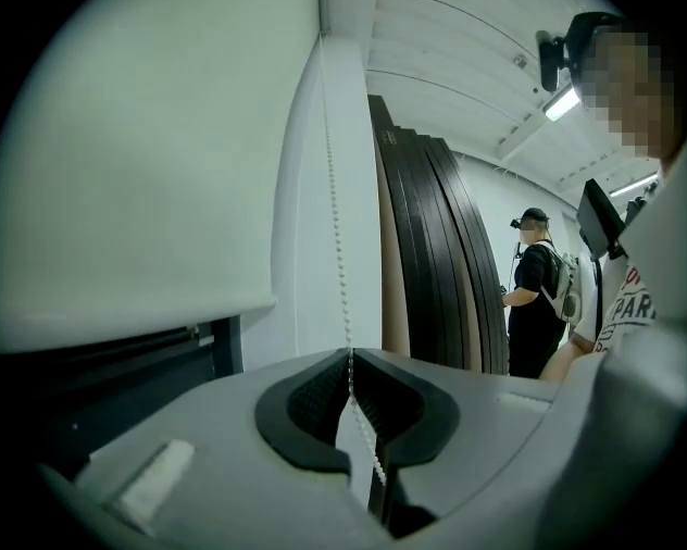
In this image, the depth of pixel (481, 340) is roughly 42 cm.
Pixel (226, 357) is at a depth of 22 cm.
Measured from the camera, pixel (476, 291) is 44 cm away.
